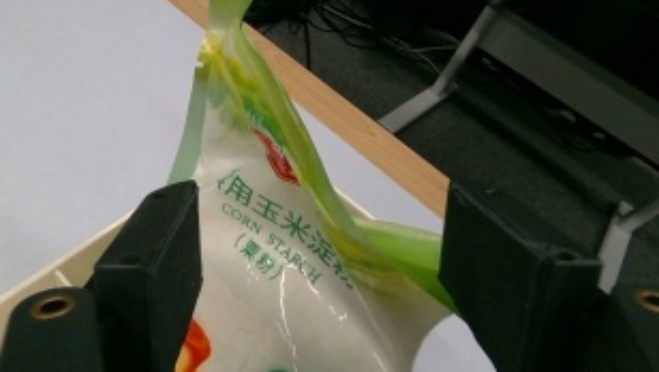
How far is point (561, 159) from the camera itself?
188.1 cm

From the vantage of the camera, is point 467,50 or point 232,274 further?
point 467,50

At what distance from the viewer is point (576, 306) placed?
73 millimetres

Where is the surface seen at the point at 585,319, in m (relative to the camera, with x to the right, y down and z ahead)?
(0.038, 0.020, 0.074)

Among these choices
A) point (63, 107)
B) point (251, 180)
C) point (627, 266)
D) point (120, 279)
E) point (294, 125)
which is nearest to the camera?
point (120, 279)

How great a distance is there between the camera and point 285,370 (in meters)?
0.161

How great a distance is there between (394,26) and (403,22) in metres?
0.058

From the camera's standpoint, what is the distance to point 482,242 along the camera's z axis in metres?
0.088

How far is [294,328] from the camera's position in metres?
0.166

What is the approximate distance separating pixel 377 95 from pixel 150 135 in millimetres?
1428

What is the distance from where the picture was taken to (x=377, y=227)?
147 millimetres

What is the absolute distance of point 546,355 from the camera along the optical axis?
76 millimetres

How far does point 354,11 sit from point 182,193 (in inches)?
82.01

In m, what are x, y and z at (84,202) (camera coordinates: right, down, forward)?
(-0.159, 0.010, 0.286)

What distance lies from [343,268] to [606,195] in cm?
196.3

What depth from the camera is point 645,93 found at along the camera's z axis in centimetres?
149.0

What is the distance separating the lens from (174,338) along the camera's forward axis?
7.8 cm

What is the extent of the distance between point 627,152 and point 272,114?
2259 mm

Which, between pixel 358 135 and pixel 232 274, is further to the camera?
pixel 358 135

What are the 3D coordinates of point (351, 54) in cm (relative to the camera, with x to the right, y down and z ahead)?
(8.2, -51.3, 182.4)

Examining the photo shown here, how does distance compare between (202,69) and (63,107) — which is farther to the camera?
(63,107)

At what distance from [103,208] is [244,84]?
185 millimetres

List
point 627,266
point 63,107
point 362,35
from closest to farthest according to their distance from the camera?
point 63,107 < point 627,266 < point 362,35
